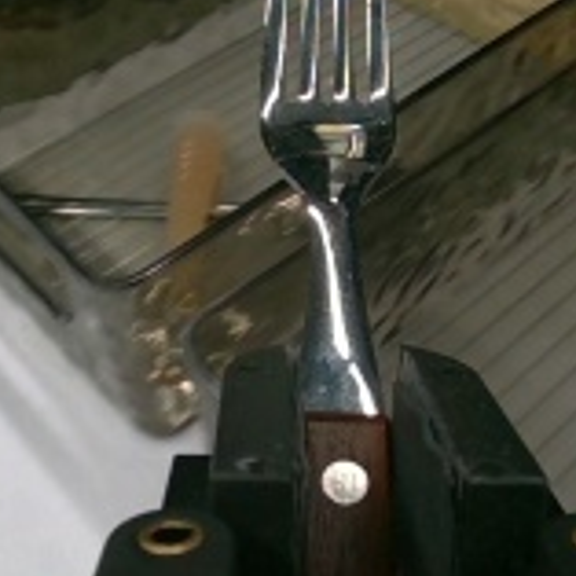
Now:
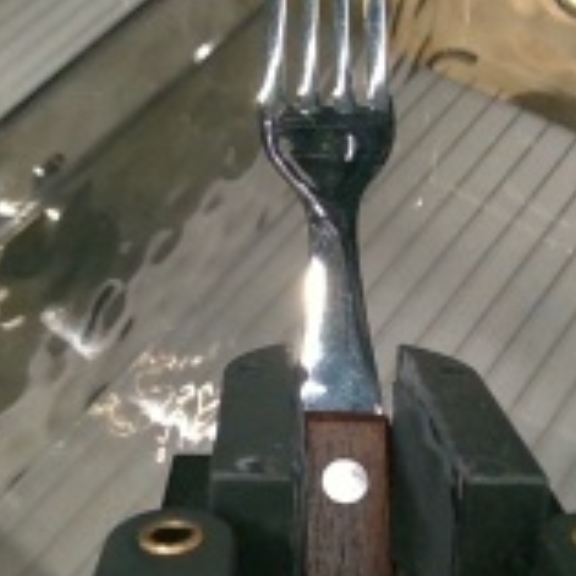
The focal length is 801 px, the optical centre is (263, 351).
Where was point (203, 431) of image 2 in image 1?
hidden
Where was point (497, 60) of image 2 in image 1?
out of view
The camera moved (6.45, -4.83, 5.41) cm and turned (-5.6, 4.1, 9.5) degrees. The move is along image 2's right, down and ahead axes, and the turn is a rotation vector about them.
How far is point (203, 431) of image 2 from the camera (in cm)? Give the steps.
In image 1: hidden, so can't triangulate
Estimated depth ≈ 20.9 cm
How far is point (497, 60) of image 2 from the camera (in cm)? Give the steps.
In image 1: out of view, so can't triangulate
Estimated depth ≈ 25.8 cm
